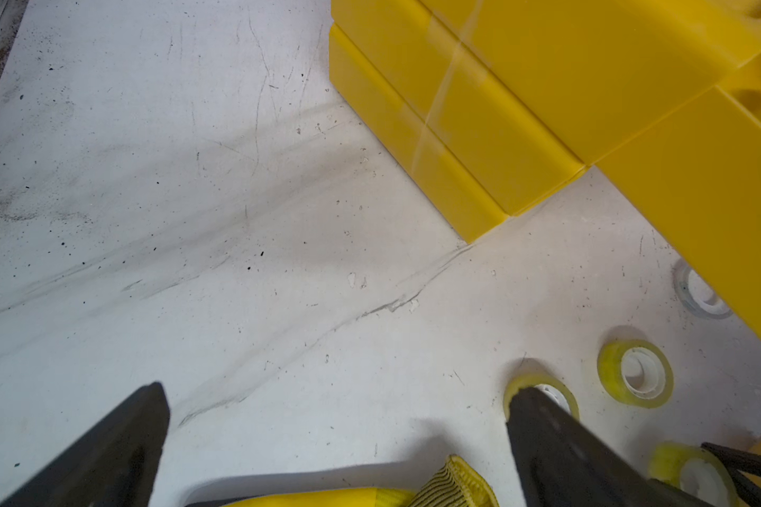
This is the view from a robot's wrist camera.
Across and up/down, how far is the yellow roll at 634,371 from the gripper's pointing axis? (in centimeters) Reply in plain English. The sideways and vertical offset from the gripper's axis to the yellow roll at 634,371 is 23.7 centimeters right and 15.6 centimeters down.
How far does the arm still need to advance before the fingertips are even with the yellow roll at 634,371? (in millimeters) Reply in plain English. The fingertips would come level with the yellow roll at 634,371 after a forward move of 139 millimeters.
